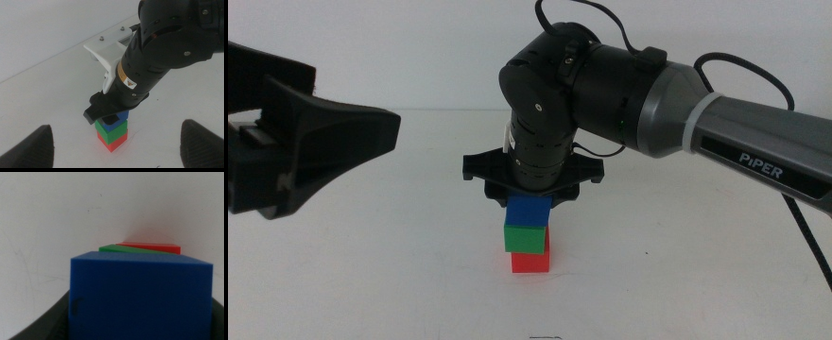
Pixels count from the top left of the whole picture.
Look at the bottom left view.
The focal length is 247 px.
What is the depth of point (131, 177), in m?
0.24
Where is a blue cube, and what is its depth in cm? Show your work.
Position in the image: (141, 294)
Edges: (69, 295), (211, 295)
Size in pixels = 211 - 69 = 142 px
Physical size ≈ 5.5 cm
Distance = focal length * physical size / size in pixels = 247 * 5.5 / 142 = 9.6 cm
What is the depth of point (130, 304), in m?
0.10
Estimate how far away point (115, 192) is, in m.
0.24
